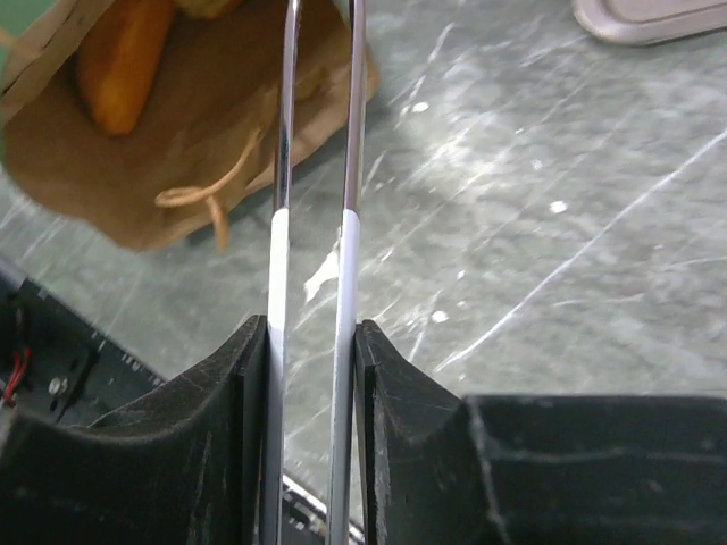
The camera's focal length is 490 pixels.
Prompt: Quick one: depth of the point at (506, 77)?
Response: The depth is 32.1 cm.

Prompt: How far is the point at (46, 350) located from the point at (591, 228)?
Response: Looks like 41.0 cm.

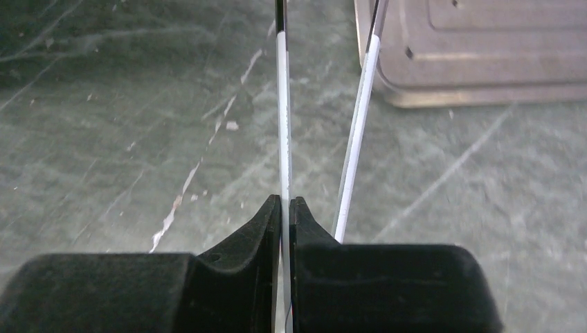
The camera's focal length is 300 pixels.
Prompt: Quick one: depth of the point at (498, 271)?
Response: The depth is 24.2 cm.

Prompt: How far is the point at (441, 141) located from the point at (570, 82)?
Response: Looks like 13.1 cm.

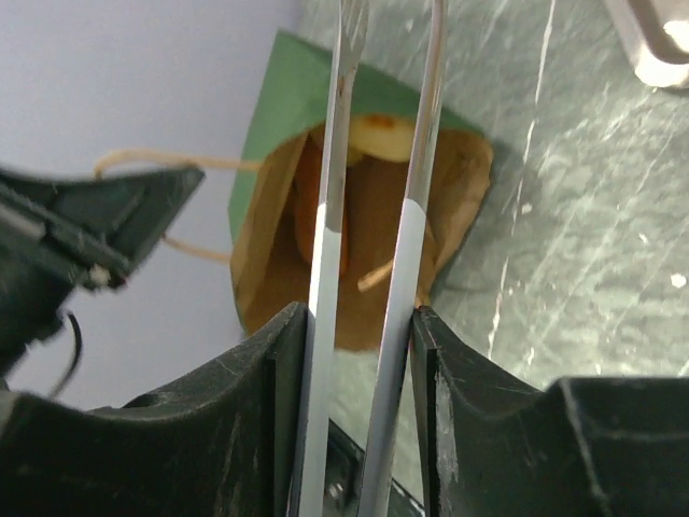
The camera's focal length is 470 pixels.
Prompt: Quick one: depth of the point at (535, 154)?
Response: The depth is 32.1 cm.

Prompt: How far is the point at (448, 64) located from the point at (164, 227)?
Response: Looks like 27.9 cm.

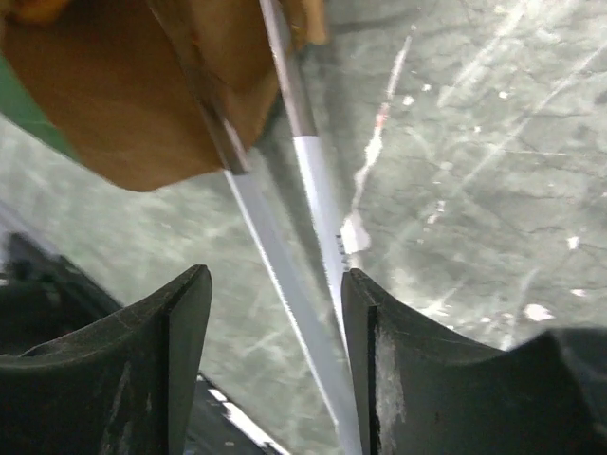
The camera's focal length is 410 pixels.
Prompt: Quick one: depth of the point at (308, 94)?
Response: The depth is 19.8 cm.

Prompt: How far is the point at (5, 268) located from the point at (306, 118)?
Response: Looks like 38.5 cm.

